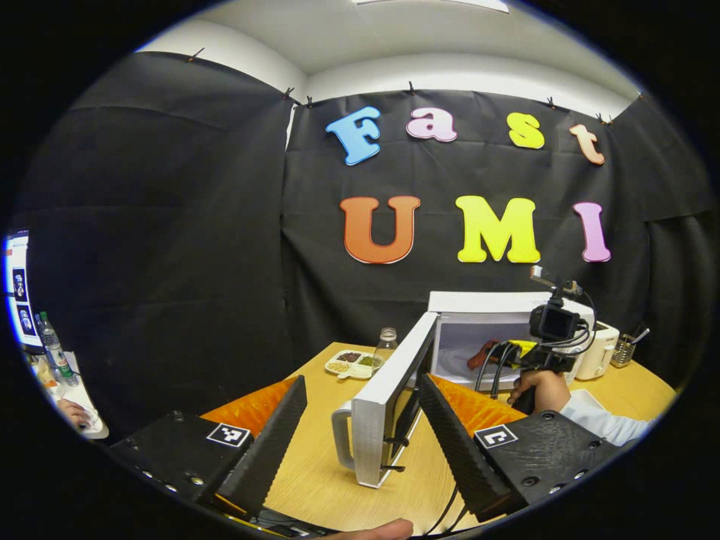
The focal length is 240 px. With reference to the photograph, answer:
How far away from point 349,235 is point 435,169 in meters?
0.460

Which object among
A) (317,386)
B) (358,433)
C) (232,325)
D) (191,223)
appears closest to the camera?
(358,433)

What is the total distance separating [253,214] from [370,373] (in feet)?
2.387

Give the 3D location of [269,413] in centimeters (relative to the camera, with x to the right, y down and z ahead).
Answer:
(-4.4, 7.7, 8.9)

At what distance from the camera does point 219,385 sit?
0.681m

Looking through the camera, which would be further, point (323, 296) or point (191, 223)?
point (323, 296)

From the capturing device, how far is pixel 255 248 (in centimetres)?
82.6

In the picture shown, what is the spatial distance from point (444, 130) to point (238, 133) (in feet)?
2.800

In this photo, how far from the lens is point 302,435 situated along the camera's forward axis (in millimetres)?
331

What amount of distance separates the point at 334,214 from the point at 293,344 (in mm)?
644

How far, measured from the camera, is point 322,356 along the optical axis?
70.3 centimetres

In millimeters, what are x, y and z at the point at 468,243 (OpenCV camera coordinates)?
(406, -115, 832)

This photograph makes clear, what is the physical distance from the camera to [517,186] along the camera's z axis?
2.523 feet

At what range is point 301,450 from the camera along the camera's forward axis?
0.945ft

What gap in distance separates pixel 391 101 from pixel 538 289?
1.158m

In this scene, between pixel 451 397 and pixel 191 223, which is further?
pixel 191 223

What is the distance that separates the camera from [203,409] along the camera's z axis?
24.02 inches

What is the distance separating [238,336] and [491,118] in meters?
1.480

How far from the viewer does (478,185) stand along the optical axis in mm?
813

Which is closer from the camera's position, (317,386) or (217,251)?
(317,386)

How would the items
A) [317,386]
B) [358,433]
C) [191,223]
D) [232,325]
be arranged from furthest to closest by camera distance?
1. [232,325]
2. [191,223]
3. [317,386]
4. [358,433]

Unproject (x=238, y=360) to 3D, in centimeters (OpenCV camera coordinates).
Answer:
(-45.9, 37.9, 75.5)

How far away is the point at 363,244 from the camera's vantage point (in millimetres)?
905
